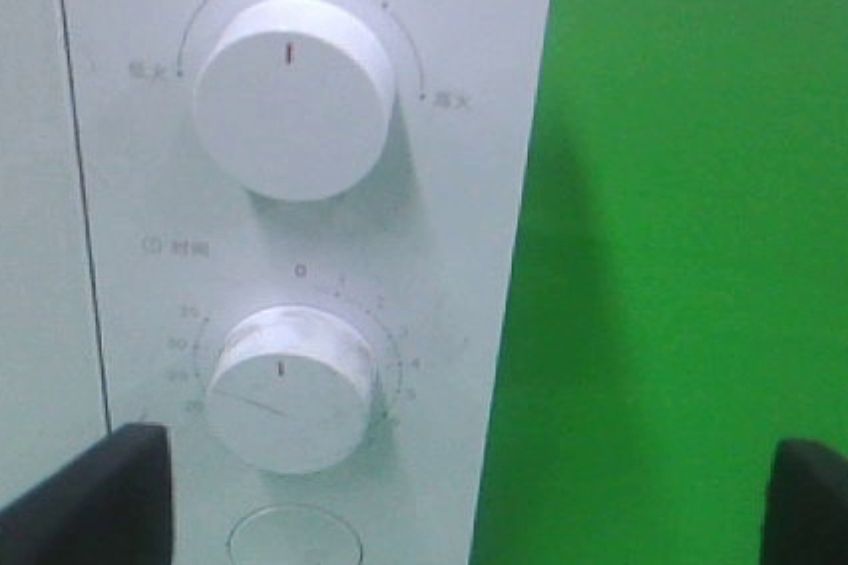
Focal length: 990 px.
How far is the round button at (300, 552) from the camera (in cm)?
26.6
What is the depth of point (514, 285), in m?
0.465
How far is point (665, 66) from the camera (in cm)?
72.5
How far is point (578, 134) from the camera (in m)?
0.610
